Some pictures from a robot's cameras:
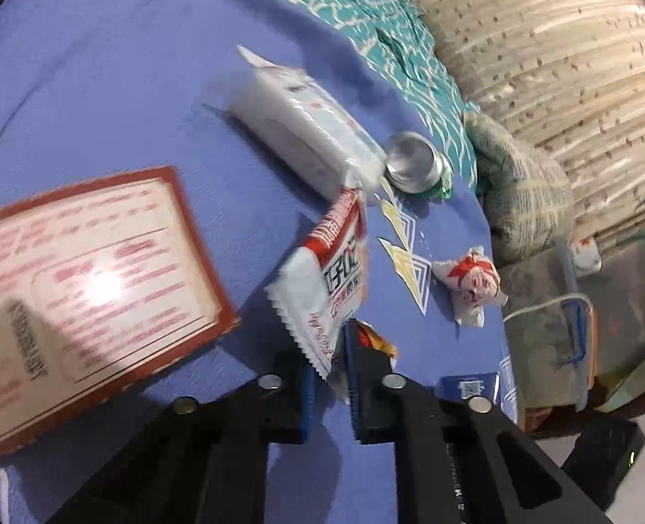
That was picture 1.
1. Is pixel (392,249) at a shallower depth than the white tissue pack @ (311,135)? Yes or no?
no
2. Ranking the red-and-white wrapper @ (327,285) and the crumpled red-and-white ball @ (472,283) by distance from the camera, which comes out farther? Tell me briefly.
The crumpled red-and-white ball is deeper.
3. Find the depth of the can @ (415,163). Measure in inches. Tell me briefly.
About 9.7 inches from the camera.
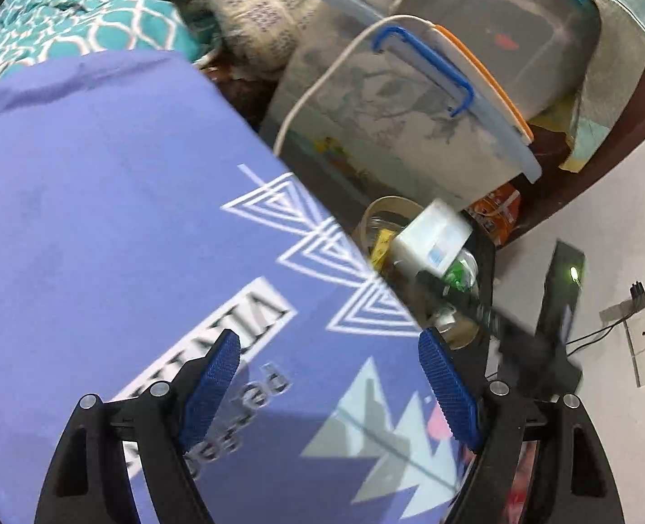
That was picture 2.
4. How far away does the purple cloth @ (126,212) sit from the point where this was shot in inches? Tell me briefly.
6.2 inches, roughly.
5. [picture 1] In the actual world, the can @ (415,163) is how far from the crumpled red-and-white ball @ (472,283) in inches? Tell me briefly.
It comes to 4.9 inches.
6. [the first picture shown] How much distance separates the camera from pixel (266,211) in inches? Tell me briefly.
Roughly 5.4 inches from the viewpoint.
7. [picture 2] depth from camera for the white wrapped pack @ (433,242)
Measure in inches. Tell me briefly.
11.5 inches from the camera.
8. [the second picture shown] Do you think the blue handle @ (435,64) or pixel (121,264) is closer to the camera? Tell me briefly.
Pixel (121,264) is closest.
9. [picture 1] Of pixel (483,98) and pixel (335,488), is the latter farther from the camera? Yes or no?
no
